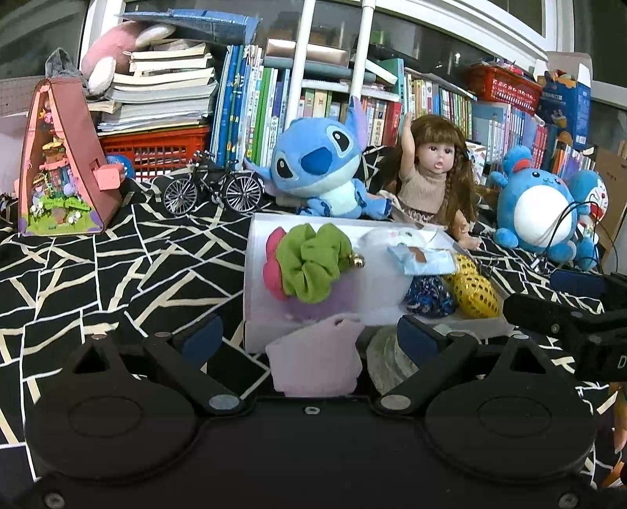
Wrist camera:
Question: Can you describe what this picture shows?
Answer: A black robotic gripper is in front of a white tray of scrunchies and other small items on a black patterned cloth, with plush toys, a doll, a model bicycle and rows of books behind it.

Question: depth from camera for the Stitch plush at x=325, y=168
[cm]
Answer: 41.7cm.

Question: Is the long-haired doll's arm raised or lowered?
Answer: One of the doll's arms is raised up beside its head.

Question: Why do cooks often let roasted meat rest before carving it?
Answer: Resting helps the meat hold on to its juices when it is cut.

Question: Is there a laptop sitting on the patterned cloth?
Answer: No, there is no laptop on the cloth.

